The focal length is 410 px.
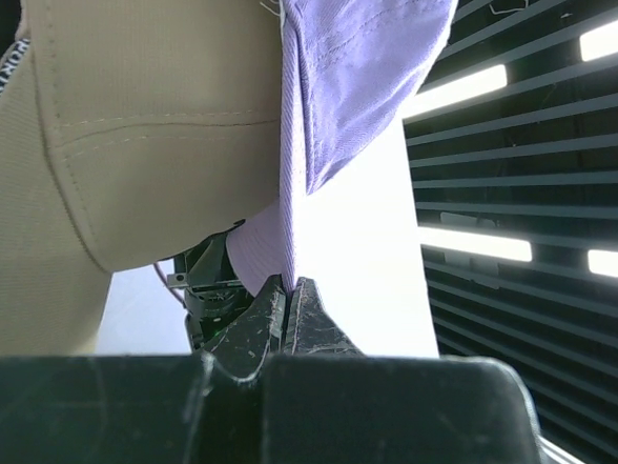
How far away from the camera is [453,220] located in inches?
105.50

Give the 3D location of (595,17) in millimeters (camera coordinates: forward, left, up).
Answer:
(1568, -1090, 816)

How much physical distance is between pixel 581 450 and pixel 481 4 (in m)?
2.352

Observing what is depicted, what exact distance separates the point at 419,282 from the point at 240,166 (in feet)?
3.107

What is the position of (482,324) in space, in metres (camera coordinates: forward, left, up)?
(2.624, -1.116, -0.594)

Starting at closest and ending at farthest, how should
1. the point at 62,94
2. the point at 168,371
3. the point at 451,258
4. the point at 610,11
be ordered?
the point at 168,371 < the point at 62,94 < the point at 610,11 < the point at 451,258

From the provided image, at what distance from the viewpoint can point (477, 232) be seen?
2.484 metres

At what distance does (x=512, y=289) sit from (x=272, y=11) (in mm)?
2544

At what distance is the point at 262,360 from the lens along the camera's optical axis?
0.243 feet

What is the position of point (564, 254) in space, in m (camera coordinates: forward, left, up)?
(1.961, -1.229, -0.106)

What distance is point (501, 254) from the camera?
2.308m

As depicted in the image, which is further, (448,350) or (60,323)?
(448,350)

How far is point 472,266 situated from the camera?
8.588 ft

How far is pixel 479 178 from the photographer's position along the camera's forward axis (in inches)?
93.28

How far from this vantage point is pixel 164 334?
2.711 feet

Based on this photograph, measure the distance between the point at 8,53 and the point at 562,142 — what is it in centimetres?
214.7

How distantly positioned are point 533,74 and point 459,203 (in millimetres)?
900

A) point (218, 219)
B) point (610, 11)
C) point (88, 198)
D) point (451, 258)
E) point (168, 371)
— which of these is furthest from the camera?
point (451, 258)

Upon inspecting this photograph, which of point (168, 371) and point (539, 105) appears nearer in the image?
point (168, 371)

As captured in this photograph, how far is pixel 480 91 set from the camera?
2162mm

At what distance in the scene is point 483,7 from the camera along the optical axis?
2.074 metres

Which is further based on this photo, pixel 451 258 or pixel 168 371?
pixel 451 258

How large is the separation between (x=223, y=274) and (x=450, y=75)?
245.4 centimetres
